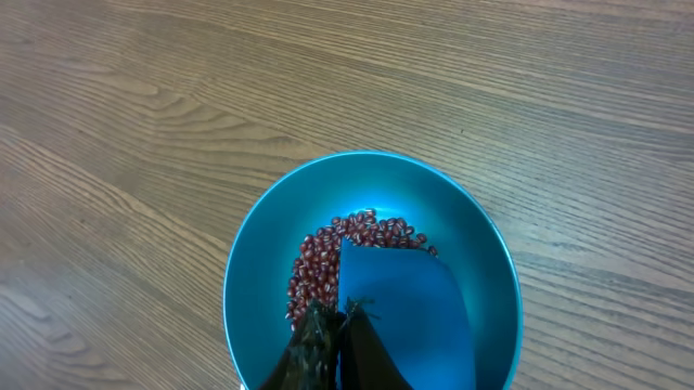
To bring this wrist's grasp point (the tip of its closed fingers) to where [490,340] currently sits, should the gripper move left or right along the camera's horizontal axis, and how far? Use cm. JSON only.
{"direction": "right", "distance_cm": 8.2}

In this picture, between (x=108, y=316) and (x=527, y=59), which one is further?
(x=108, y=316)

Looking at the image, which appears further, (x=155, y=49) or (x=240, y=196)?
(x=155, y=49)

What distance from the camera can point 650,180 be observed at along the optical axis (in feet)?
0.80

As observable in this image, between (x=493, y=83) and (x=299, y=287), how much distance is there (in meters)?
0.22

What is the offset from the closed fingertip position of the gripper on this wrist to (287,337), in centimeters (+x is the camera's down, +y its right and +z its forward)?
(6.4, -3.8, 14.6)

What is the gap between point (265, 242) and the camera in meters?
0.24

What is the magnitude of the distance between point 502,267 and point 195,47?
0.38 m

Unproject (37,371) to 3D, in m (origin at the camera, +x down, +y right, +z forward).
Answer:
(0.194, -0.334, 0.380)

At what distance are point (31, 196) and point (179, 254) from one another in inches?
9.49

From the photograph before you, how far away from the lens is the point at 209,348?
32.2 centimetres

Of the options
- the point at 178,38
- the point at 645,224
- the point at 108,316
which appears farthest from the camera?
the point at 178,38

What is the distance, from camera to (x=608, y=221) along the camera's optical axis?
0.25 metres

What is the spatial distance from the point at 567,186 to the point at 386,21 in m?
0.21

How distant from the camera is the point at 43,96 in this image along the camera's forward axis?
0.45m

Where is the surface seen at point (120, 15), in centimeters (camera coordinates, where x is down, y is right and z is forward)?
(-22.3, -28.0, 43.7)

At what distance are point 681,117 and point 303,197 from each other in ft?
0.89

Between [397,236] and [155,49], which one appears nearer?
[397,236]

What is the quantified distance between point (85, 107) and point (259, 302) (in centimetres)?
37.1

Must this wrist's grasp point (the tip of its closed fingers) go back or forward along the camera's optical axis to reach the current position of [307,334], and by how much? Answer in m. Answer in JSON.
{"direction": "back", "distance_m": 0.021}

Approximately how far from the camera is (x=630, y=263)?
239 millimetres

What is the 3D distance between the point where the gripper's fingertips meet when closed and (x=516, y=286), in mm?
108

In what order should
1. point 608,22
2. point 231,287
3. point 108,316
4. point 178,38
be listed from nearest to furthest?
1. point 231,287
2. point 608,22
3. point 108,316
4. point 178,38

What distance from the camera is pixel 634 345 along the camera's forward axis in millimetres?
231

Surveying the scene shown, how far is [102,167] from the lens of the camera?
1.317 feet

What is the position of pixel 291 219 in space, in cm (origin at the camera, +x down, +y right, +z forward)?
(1.8, -3.7, 24.4)

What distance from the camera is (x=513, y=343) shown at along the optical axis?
165 millimetres
